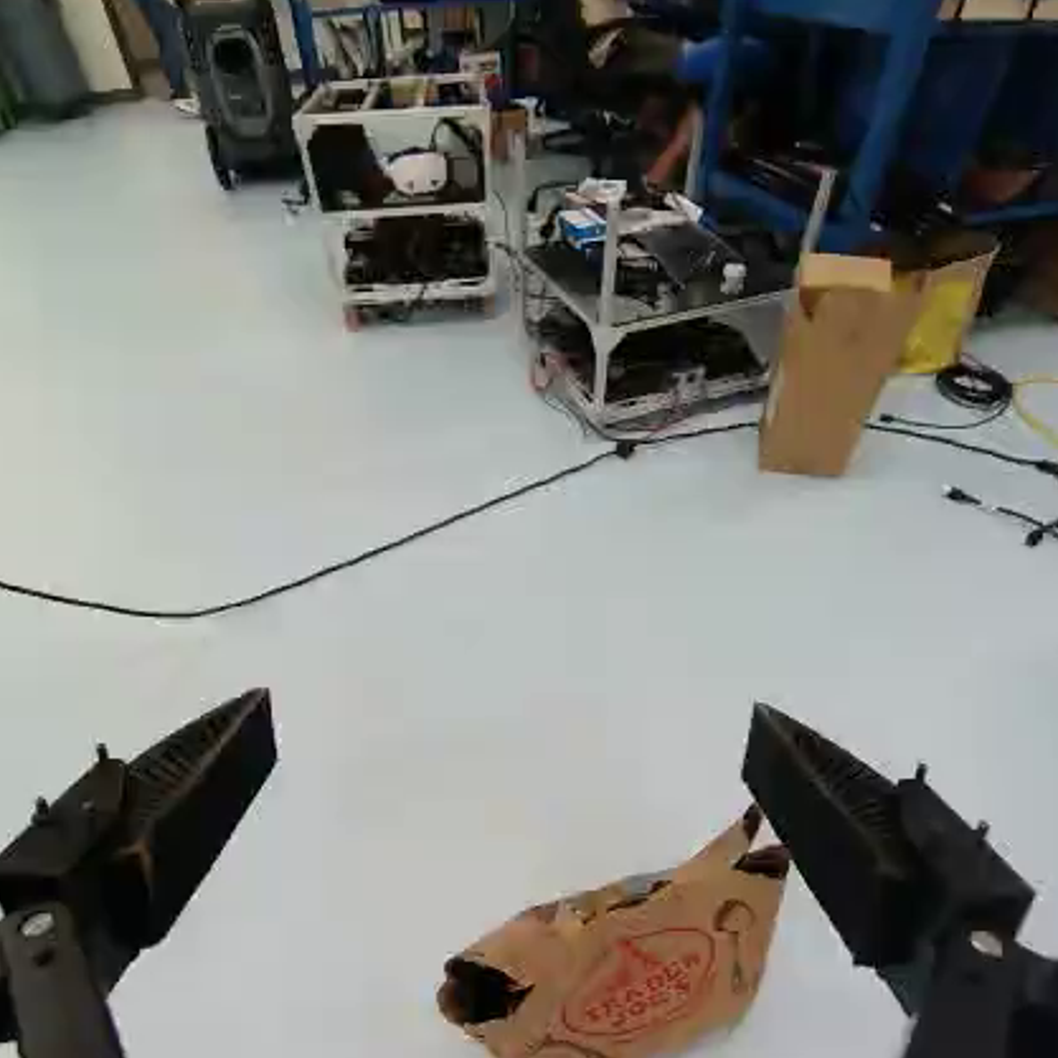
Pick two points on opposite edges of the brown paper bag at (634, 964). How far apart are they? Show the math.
Actual size ≈ 33.7 cm
Opposite edges: (471, 1035), (781, 901)
Apparent size = √((781 - 471)² + (1035 - 901)²) = 338 px
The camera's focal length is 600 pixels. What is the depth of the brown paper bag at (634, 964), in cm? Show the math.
Distance = focal length × actual size / apparent size = 600 × 33.7 / 338 = 59.8 cm
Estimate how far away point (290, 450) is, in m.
1.621
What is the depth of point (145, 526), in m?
1.433
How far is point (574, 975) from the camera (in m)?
0.589
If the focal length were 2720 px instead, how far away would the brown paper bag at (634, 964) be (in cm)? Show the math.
Distance = focal length × actual size / apparent size = 2720 × 33.7 / 338 = 271.2 cm
